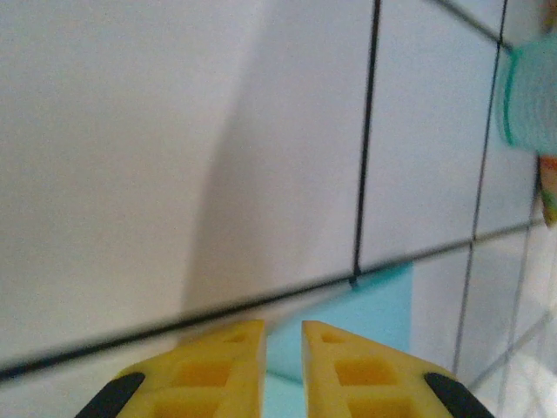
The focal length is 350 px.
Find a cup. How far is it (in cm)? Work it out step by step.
Position in the image: (529, 104)
Edges: (525, 43), (525, 149)
Apparent span = 149 - 43 = 106 px
Physical span ~ 5.3 cm
Depth = focal length * physical span / apparent span = 350 * 5.3 / 106 = 17.5 cm
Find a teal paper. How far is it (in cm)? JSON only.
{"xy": [379, 305], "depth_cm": 13.2}
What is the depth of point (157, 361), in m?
0.068
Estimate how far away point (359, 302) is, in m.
0.123
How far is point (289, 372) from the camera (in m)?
0.105
